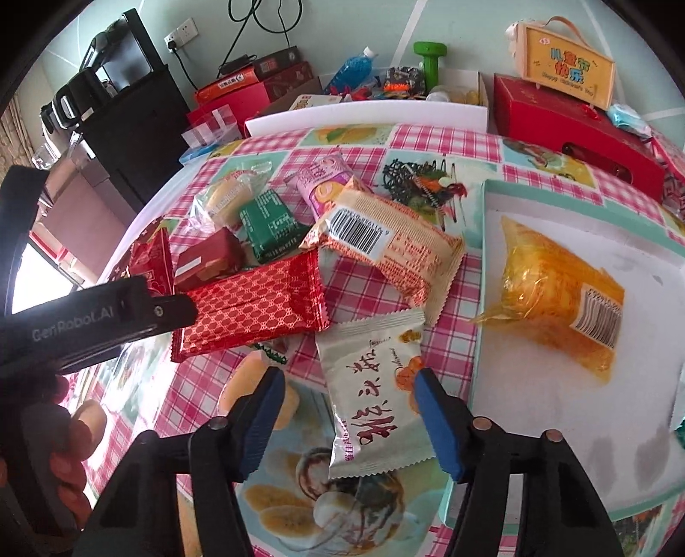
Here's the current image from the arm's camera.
Prompt: What depth would a depth sensor at the camera report for the surface at column 245, row 141 in cm? Answer in a sentence.
Response: The surface at column 245, row 141 lies at roughly 35.5 cm from the camera.

Prompt: What depth would a depth sensor at the camera report for the surface at column 162, row 231 in cm? Answer in a sentence.
Response: The surface at column 162, row 231 lies at roughly 20.1 cm from the camera.

Prompt: What depth would a depth sensor at the camera report for the surface at column 451, row 124 in cm? Answer in a sentence.
Response: The surface at column 451, row 124 lies at roughly 27.2 cm from the camera.

Prompt: What depth would a depth sensor at the camera report for the surface at column 251, row 113 in cm? Answer in a sentence.
Response: The surface at column 251, row 113 lies at roughly 46.6 cm from the camera.

Prompt: What depth would a depth sensor at the camera report for the surface at column 338, row 441 in cm? Answer in a sentence.
Response: The surface at column 338, row 441 lies at roughly 12.3 cm from the camera.

Prompt: What depth would a depth sensor at the camera report for the surface at column 299, row 313 in cm? Answer in a sentence.
Response: The surface at column 299, row 313 lies at roughly 15.3 cm from the camera.

Prompt: How far away does the surface at column 188, row 269 sit from the point where this was shot in cm? Answer in a sentence.
Response: The depth of the surface at column 188, row 269 is 20.4 cm.

